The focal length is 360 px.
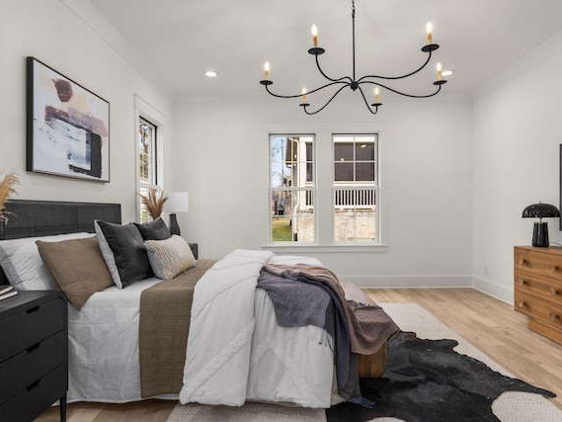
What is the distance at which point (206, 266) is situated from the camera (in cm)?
304

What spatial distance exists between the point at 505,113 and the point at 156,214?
436 centimetres

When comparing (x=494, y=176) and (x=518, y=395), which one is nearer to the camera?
(x=518, y=395)

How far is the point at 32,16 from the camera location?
2384 mm

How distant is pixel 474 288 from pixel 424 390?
3.41 meters

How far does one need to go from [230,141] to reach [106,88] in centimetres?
212

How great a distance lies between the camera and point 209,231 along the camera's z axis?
524 centimetres

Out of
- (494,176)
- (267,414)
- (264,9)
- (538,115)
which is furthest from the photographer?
(494,176)

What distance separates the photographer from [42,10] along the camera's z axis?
2.49 metres

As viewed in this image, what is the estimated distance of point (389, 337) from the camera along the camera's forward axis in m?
2.22

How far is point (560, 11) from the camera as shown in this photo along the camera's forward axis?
2.97 m

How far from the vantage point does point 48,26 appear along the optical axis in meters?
2.55

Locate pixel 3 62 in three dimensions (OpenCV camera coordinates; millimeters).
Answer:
(-1631, -872, 2150)

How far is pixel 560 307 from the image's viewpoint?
2929 millimetres

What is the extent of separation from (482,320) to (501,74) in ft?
9.72

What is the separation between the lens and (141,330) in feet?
6.77

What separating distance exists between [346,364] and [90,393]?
148cm

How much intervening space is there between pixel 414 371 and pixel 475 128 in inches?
155

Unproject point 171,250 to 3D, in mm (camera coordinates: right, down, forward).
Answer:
(-810, 292, 2673)

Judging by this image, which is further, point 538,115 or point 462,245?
point 462,245

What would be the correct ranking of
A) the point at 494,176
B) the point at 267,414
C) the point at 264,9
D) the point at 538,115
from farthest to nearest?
the point at 494,176
the point at 538,115
the point at 264,9
the point at 267,414

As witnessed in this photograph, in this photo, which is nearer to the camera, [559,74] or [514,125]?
[559,74]

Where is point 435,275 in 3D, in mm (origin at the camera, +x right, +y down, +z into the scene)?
(2254, 938, 5172)
